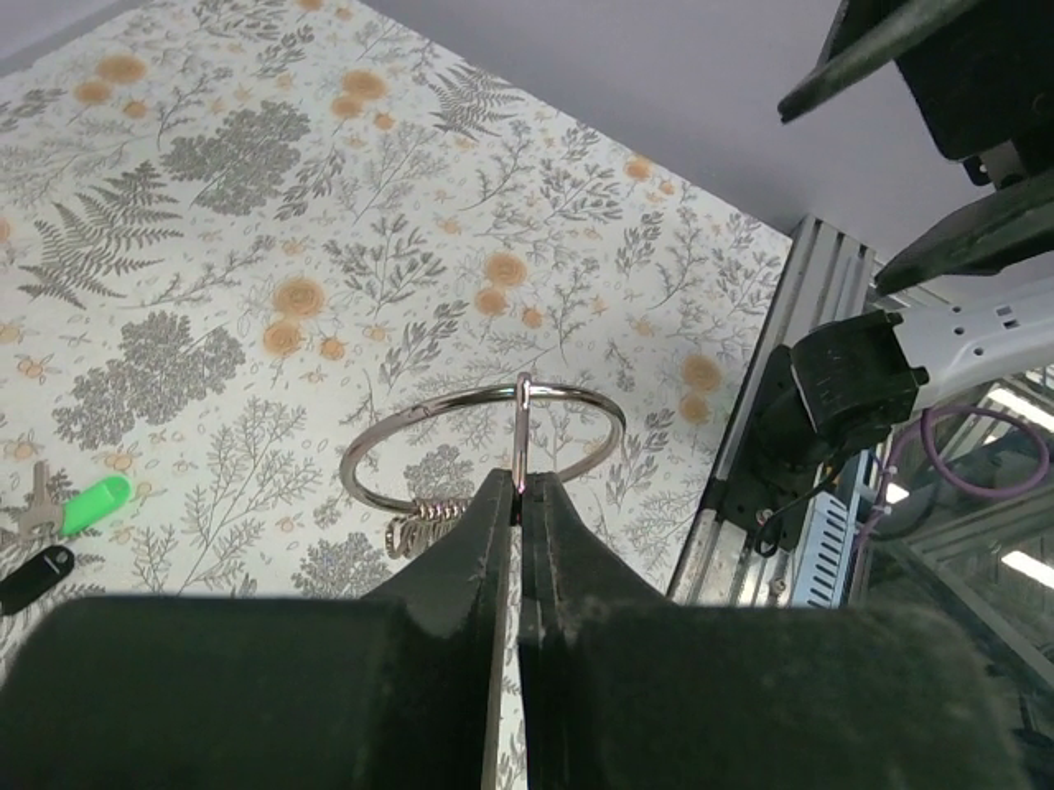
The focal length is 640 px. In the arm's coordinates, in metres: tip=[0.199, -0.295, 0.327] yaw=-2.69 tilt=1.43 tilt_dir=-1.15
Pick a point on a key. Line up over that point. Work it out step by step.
Key: pixel (41, 522)
Spot straight below the gripper: (396, 679)
Gap right in the picture ≈ -0.229 m
Gap up in the picture ≈ 0.080 m
Picture right, in the arm's axes = (cos(yaw), sin(yaw)) = (cos(-2.69), sin(-2.69)) = (-0.900, -0.436)
Picture up, in the arm's axes = (-sin(yaw), cos(yaw)) = (0.436, -0.900)
Move = gap right · picture right + gap up · picture up = -0.229 · (-0.900, -0.436) + 0.080 · (0.436, -0.900) = (0.241, 0.028) m
Goal = tip + move = (0.199, -0.295) + (0.241, 0.028) = (0.440, -0.267) m
Distance to move = √(0.241² + 0.028²) = 0.243 m
Lined up to begin with (within 0.02 m)? 0.243 ≥ 0.02, so no
